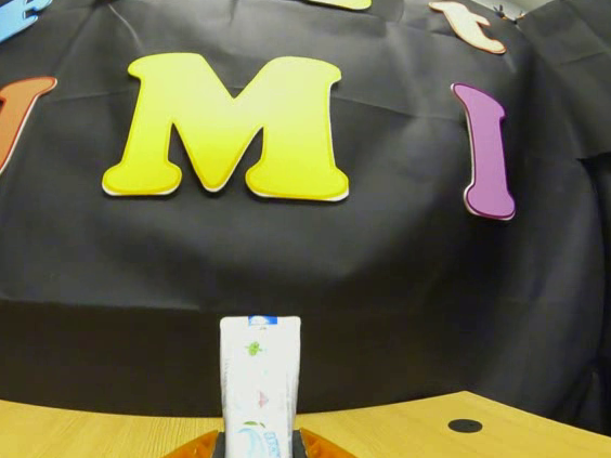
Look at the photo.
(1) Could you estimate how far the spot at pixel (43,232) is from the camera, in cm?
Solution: 37 cm
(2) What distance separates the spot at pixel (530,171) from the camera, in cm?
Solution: 60 cm
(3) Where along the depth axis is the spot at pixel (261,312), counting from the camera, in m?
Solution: 0.42 m
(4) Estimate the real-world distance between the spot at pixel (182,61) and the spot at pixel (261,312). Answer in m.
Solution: 0.47 m
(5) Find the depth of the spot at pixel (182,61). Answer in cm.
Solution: 49 cm
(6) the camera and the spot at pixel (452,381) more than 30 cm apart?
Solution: yes
